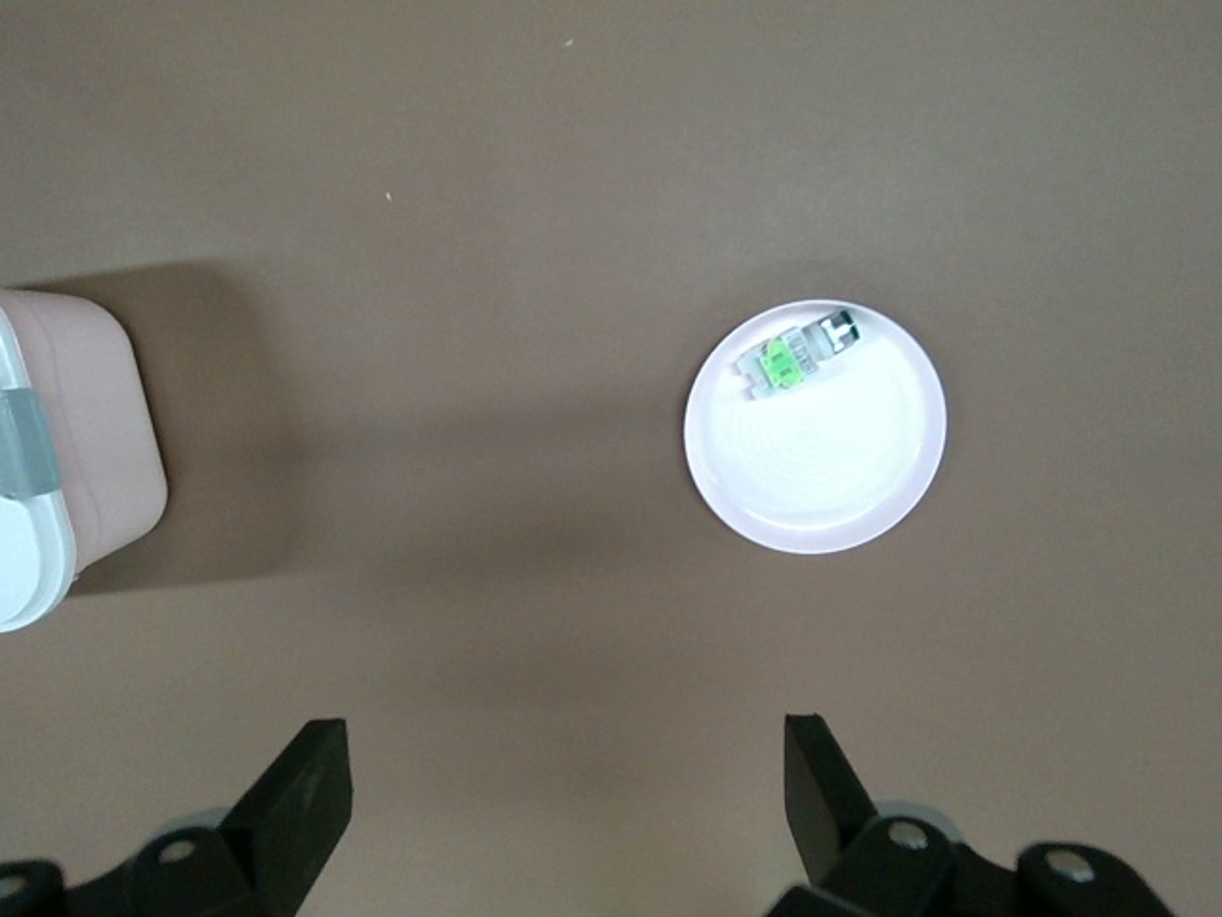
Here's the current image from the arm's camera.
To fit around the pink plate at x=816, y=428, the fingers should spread 18 centimeters.
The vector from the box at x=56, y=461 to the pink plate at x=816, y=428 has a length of 51 centimeters.
